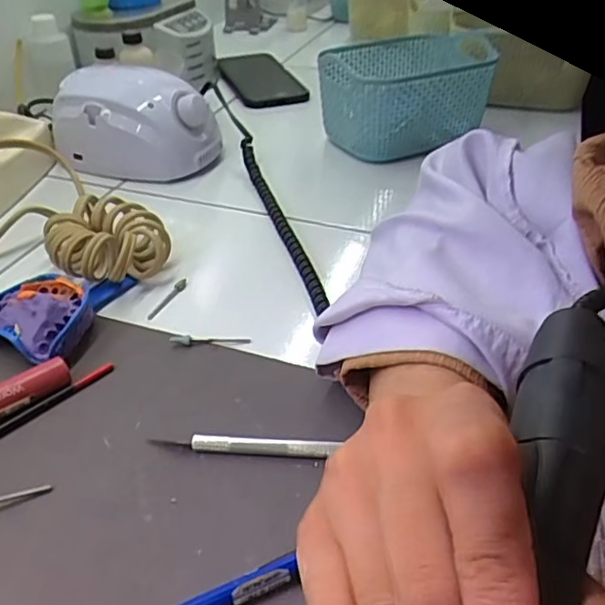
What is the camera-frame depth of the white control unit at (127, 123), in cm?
57.8
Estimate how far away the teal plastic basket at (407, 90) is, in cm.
61.5
